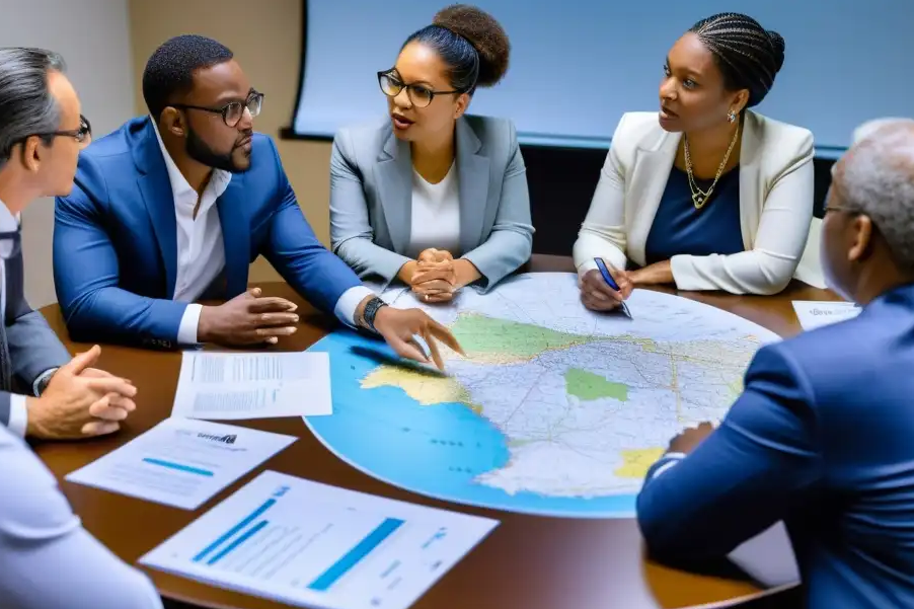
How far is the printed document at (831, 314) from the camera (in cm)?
241.4
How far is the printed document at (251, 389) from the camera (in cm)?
189.2
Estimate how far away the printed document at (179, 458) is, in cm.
157.3
